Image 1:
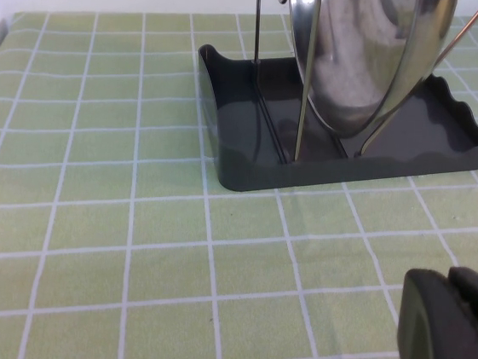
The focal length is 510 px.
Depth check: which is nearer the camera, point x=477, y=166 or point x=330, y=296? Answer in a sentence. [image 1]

Point x=330, y=296 sits closer.

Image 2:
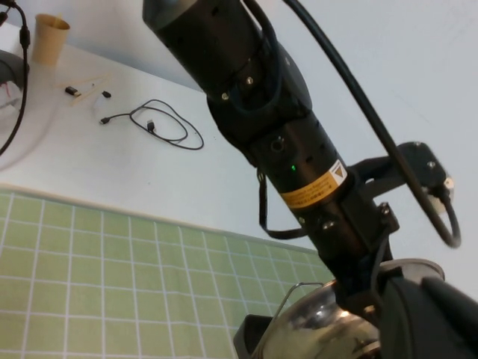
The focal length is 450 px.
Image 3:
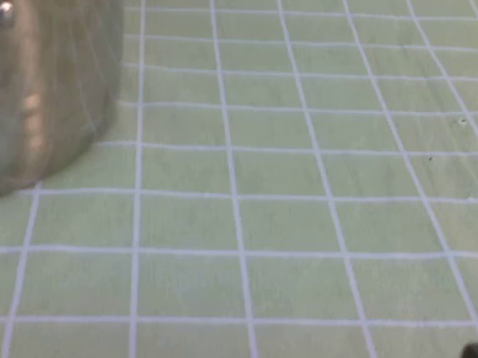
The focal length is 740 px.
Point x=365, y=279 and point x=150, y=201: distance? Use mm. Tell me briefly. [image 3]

Approximately 108 millimeters.

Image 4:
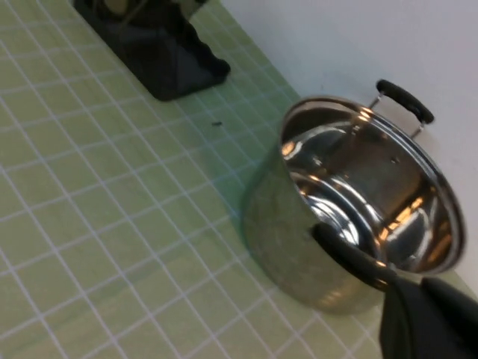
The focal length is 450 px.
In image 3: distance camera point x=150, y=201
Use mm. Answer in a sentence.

The camera is 358 millimeters from point x=150, y=201.

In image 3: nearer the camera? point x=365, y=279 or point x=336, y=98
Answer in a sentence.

I'd say point x=365, y=279.

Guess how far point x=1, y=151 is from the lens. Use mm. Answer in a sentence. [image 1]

I'd estimate 386 millimeters.

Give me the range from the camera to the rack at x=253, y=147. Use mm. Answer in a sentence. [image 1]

That's 401 millimeters.

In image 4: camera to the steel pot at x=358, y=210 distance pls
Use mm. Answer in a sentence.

I'd say 587 millimeters.

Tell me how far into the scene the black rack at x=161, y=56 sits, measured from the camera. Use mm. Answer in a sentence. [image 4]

That's 610 millimeters.

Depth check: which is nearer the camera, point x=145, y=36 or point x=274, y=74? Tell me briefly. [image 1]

Point x=274, y=74, by the look of it.

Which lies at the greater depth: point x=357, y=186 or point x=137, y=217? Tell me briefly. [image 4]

Looks like point x=357, y=186.

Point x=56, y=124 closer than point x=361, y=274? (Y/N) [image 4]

N.

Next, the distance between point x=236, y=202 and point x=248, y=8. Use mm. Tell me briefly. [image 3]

Looks like 210 millimeters.

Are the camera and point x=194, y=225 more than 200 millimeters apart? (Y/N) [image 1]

Y.

